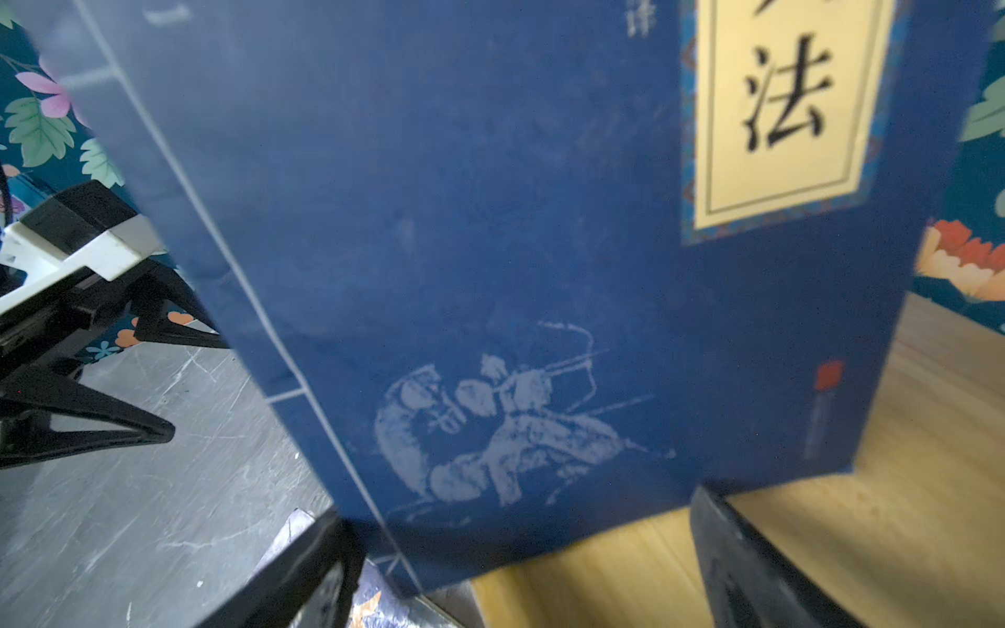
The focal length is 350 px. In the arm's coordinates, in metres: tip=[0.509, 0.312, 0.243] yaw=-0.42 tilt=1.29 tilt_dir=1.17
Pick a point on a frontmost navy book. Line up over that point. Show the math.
Frontmost navy book: pixel (542, 238)
Going straight down, the gripper lands at: (521, 505)
Gap right in the image ~ 0.009 m
Gap up in the image ~ 0.018 m
Image right, in the arm's axes = (cos(yaw), sin(yaw)) = (cos(-0.42), sin(-0.42)) = (0.913, -0.408)
Image up, in the arm's axes = (-sin(yaw), cos(yaw)) = (0.408, 0.913)
Move = gap right * image right + gap up * image up = 0.009 * (0.913, -0.408) + 0.018 * (0.408, 0.913) = (0.016, 0.013) m
Target = tip + move = (0.509, 0.312) + (0.016, 0.013) = (0.525, 0.325) m
Length of the move = sqrt(0.016**2 + 0.013**2) = 0.021 m
Lined up before the move (within 0.02 m)? 0.021 >= 0.02, so no
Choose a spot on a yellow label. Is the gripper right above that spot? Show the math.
Yellow label: pixel (790, 57)
Going straight down, the gripper lands at: (521, 505)
Gap right in the image ~ 0.049 m
Gap up in the image ~ 0.031 m
Image right, in the arm's axes = (cos(yaw), sin(yaw)) = (cos(-0.42), sin(-0.42)) = (0.913, -0.408)
Image up, in the arm's axes = (-sin(yaw), cos(yaw)) = (0.408, 0.913)
Move = gap right * image right + gap up * image up = 0.049 * (0.913, -0.408) + 0.031 * (0.408, 0.913) = (0.057, 0.008) m
Target = tip + move = (0.509, 0.312) + (0.057, 0.008) = (0.566, 0.320) m
Length of the move = sqrt(0.057**2 + 0.008**2) = 0.058 m
Lined up (within 0.02 m)? 0.058 >= 0.02, so no
